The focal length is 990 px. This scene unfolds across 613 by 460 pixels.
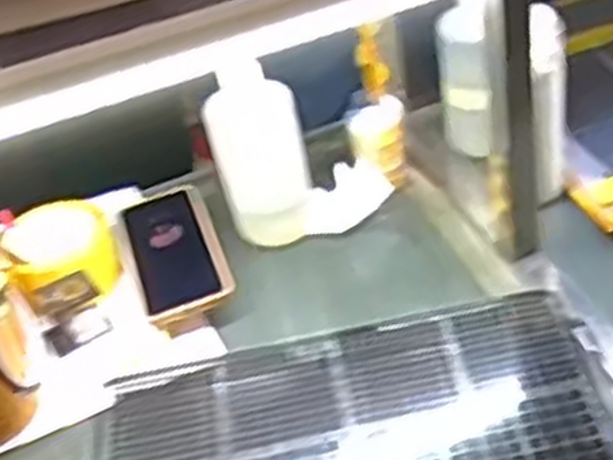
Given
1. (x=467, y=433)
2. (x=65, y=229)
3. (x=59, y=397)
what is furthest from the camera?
(x=65, y=229)

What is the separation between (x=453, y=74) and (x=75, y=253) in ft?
1.31

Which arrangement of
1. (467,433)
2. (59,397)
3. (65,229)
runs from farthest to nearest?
(65,229), (59,397), (467,433)

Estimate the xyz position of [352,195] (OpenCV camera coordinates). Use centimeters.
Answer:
(4.4, -3.2, 93.5)

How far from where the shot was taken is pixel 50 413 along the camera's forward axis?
0.82 meters

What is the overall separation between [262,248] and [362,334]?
0.16 metres

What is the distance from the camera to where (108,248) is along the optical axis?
92.6cm

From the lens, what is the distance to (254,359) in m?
0.83

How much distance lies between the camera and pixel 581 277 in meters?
0.93

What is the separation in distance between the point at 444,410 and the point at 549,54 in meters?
0.33

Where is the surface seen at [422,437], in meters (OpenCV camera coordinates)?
(0.087, 0.155, 0.728)

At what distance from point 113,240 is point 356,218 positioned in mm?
226

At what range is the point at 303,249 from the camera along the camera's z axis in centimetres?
95.2

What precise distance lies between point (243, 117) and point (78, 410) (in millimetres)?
286

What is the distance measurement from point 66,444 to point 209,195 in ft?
0.91

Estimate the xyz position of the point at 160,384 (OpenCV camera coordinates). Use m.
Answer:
(-0.121, 0.129, 0.836)

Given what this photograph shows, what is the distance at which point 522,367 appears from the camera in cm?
77.2

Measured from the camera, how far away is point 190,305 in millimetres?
861

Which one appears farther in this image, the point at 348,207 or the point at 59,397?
the point at 348,207

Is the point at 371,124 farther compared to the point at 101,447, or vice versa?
the point at 371,124

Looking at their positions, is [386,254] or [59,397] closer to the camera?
[59,397]

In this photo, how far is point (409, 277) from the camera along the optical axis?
92.5cm

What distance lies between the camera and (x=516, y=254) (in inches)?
34.10
